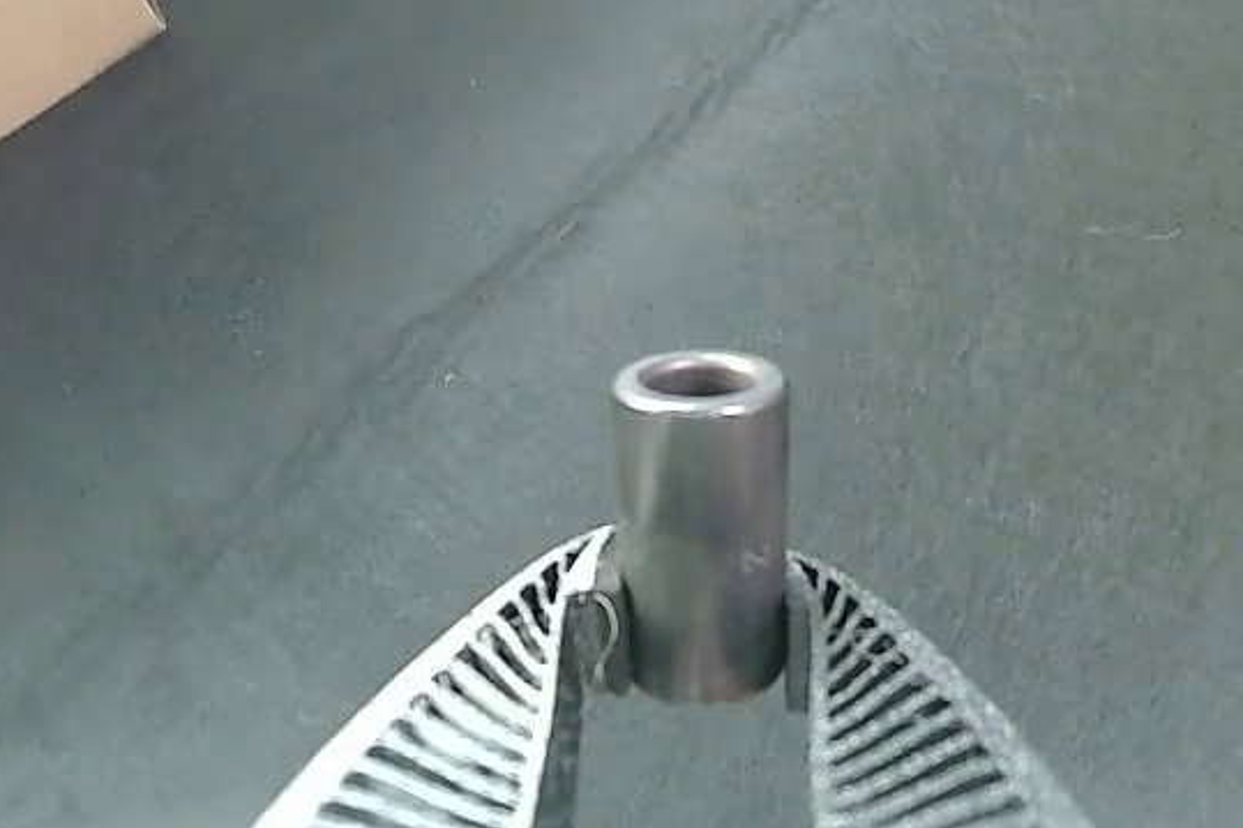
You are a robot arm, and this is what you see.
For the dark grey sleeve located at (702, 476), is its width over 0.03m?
No.
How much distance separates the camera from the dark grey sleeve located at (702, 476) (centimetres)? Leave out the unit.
11.4
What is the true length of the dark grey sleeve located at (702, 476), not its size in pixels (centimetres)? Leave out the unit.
4.1
